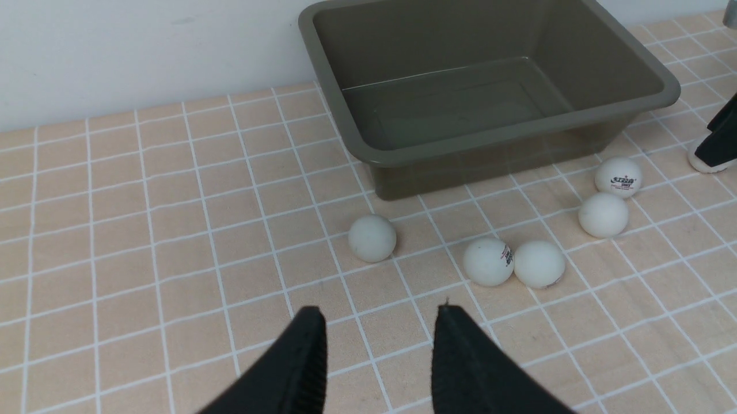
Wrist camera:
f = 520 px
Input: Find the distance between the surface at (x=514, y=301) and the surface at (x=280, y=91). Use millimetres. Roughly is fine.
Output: approx 334 millimeters
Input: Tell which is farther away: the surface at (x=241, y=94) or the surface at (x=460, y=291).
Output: The surface at (x=241, y=94) is more distant.
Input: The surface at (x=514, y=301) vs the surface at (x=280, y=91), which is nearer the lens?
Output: The surface at (x=514, y=301) is the nearer one.
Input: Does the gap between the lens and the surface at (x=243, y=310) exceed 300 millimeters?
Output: yes
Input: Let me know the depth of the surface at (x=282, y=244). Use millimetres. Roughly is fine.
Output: About 450 millimeters.
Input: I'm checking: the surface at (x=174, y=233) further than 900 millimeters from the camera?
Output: no
